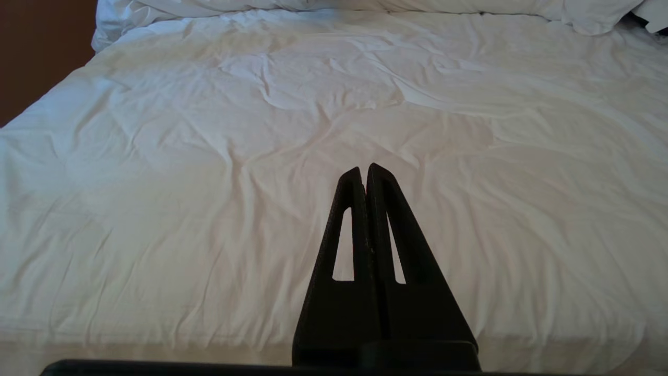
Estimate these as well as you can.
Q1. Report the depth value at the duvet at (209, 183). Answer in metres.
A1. 0.534

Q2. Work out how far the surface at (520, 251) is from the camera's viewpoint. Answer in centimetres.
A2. 43.1

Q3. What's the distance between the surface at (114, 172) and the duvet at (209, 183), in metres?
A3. 0.173

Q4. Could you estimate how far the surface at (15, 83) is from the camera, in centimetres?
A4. 153.3

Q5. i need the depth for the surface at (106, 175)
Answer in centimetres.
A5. 55.5

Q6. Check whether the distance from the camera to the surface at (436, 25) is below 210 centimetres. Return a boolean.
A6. true

